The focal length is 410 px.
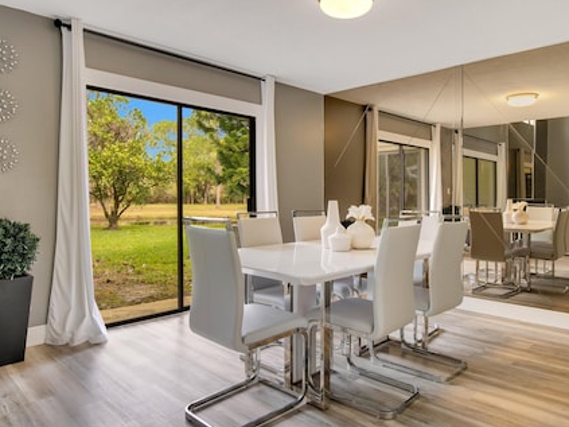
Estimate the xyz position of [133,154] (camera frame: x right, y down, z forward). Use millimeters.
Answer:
(-1584, -639, 4490)

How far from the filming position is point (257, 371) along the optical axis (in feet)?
8.45

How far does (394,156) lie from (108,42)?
3.30 meters

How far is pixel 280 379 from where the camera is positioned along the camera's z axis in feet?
8.58

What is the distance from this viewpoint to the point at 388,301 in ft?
7.03

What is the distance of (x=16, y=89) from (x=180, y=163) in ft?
4.59

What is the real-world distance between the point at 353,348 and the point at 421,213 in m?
1.89

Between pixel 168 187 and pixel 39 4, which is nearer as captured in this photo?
pixel 39 4

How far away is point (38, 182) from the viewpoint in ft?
10.7

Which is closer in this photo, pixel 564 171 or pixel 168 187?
pixel 564 171

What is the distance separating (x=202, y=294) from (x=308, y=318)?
604 mm

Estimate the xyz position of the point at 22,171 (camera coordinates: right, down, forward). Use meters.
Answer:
(-1.93, -0.32, 3.20)

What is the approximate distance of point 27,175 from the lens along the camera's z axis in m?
3.23

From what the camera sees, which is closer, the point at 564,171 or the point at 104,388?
the point at 104,388

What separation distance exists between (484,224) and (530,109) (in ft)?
3.64

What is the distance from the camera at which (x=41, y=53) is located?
3.23 m

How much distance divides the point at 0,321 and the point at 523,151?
4.16 metres

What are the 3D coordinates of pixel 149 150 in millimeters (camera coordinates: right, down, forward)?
(-1416, -683, 4482)

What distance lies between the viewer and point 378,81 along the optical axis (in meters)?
4.72

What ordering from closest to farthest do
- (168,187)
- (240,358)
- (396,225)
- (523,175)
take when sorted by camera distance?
1. (396,225)
2. (240,358)
3. (523,175)
4. (168,187)

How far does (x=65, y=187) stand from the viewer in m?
3.30

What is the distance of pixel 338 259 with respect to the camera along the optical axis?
252 centimetres

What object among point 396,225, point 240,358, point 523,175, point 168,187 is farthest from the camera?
point 168,187
